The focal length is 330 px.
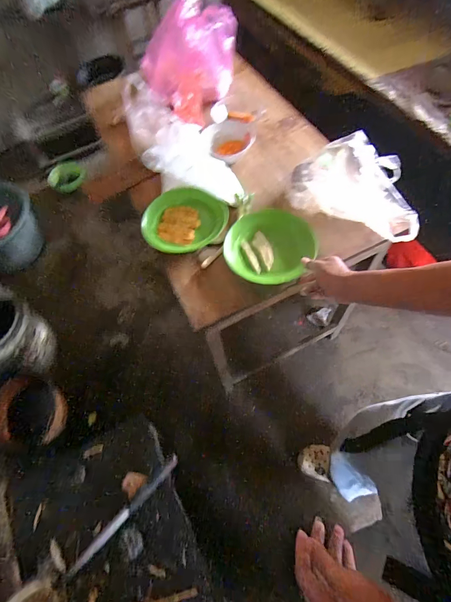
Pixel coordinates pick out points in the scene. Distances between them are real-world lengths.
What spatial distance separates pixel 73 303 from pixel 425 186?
4.663 feet

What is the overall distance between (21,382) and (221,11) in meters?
1.460

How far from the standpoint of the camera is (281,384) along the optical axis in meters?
1.397

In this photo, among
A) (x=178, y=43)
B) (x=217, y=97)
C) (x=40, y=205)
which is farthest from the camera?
(x=40, y=205)

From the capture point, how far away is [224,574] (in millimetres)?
809

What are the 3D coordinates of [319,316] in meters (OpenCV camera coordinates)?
(0.436, 0.072, 1.513)

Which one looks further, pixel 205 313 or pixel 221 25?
pixel 221 25

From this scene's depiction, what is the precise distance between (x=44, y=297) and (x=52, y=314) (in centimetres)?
8.1

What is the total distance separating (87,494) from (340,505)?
2.966 feet

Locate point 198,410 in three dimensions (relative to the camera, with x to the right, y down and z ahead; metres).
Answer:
(-0.111, 0.449, 1.338)

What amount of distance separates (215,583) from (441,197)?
1.173 m

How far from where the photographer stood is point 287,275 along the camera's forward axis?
72.5cm

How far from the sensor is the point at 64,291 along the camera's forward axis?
4.816 ft

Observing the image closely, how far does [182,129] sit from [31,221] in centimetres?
123.7

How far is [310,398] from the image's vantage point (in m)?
1.380

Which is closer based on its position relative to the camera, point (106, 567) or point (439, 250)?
point (106, 567)

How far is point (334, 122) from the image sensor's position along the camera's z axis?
1288mm

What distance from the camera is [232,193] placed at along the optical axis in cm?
87.4

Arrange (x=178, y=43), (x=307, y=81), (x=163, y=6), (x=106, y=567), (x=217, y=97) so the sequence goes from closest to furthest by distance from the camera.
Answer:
(x=106, y=567) → (x=178, y=43) → (x=217, y=97) → (x=307, y=81) → (x=163, y=6)

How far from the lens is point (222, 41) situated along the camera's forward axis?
1.041 m

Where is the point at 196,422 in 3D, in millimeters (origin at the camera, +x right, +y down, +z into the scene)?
(-116, 490, 1322)

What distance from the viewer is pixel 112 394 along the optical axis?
1406 millimetres

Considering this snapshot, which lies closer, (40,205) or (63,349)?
(63,349)
